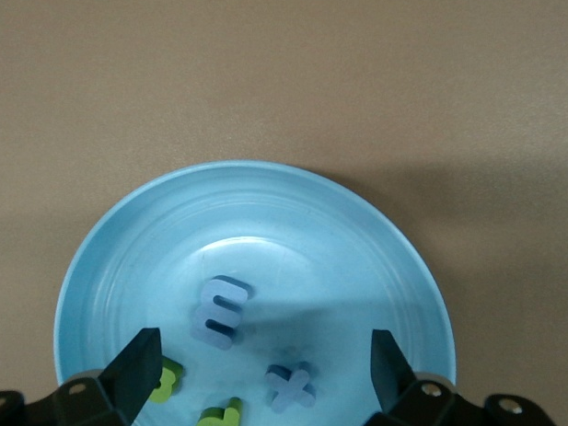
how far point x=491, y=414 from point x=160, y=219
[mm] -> roughly 160 millimeters
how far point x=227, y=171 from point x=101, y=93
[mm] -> roughly 93 millimeters
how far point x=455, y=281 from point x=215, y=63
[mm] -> roughly 169 millimeters
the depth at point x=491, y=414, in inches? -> roughly 4 inches
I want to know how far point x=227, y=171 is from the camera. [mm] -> roughly 168 millimeters
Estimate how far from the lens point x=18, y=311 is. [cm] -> roughly 22 centimeters
